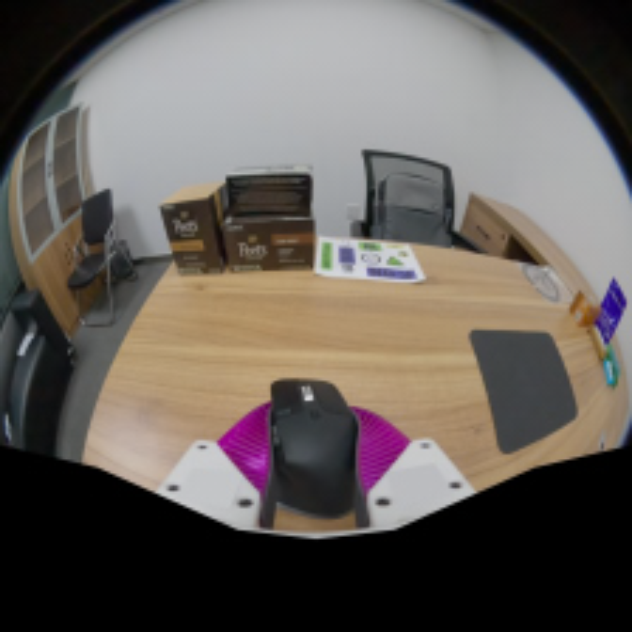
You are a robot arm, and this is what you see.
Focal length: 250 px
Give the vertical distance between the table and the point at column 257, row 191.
14.2 cm

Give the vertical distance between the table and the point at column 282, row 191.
14.0 cm

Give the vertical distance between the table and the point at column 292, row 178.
16.0 cm

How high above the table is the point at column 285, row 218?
9.7 cm

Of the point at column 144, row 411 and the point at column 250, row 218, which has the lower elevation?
The point at column 144, row 411

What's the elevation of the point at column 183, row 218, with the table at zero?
11.7 cm

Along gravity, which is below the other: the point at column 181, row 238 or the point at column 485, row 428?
The point at column 485, row 428

